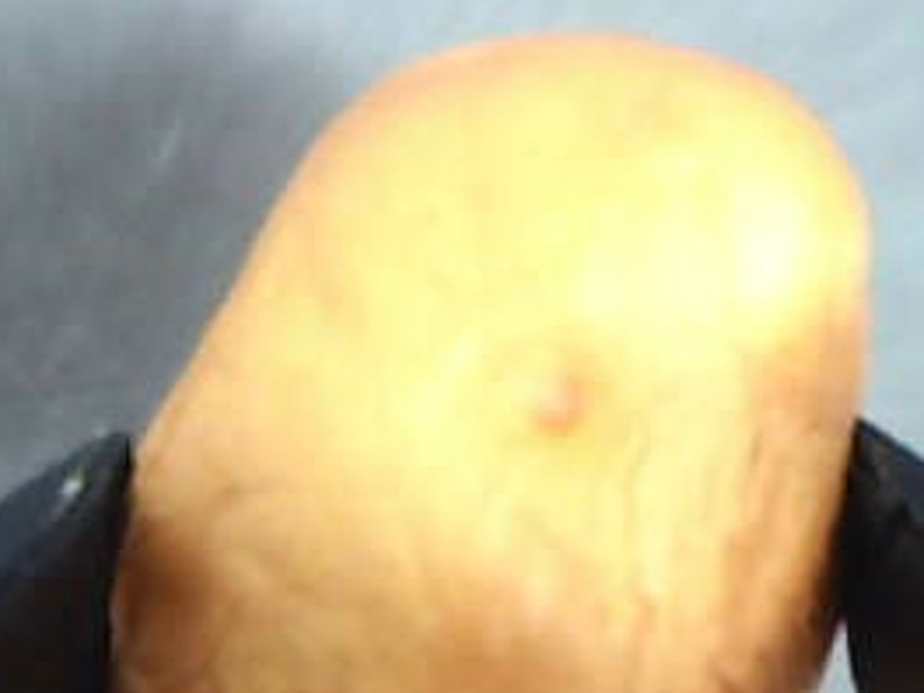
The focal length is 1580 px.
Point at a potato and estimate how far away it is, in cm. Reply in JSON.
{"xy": [474, 603], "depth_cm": 10.2}
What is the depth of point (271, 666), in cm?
10.7
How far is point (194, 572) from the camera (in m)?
0.113
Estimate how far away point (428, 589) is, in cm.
10.3
